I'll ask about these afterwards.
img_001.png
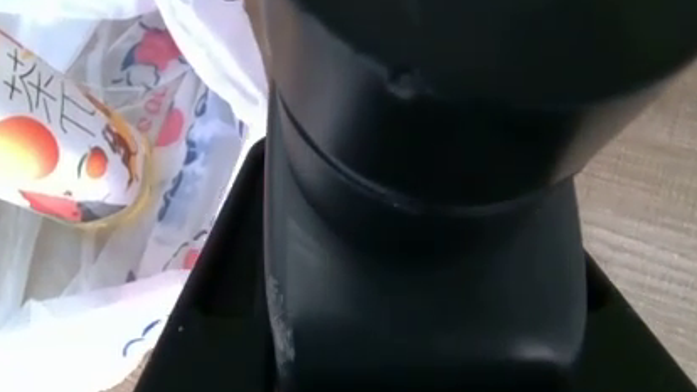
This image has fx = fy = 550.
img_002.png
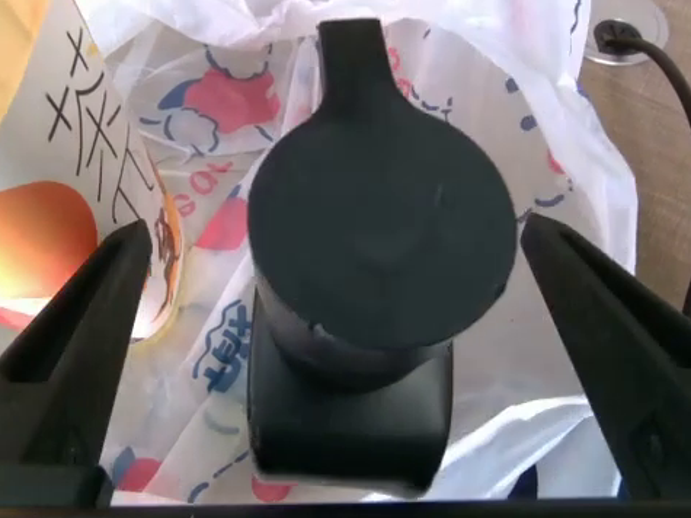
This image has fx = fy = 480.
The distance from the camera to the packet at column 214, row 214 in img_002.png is 19.3cm.
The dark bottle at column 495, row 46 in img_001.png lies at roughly 4.2cm from the camera.
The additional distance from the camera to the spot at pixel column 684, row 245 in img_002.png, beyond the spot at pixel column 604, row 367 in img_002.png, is 11.8cm.
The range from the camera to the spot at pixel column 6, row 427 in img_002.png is 6.1cm.
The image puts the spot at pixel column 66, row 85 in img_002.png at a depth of 8.2cm.
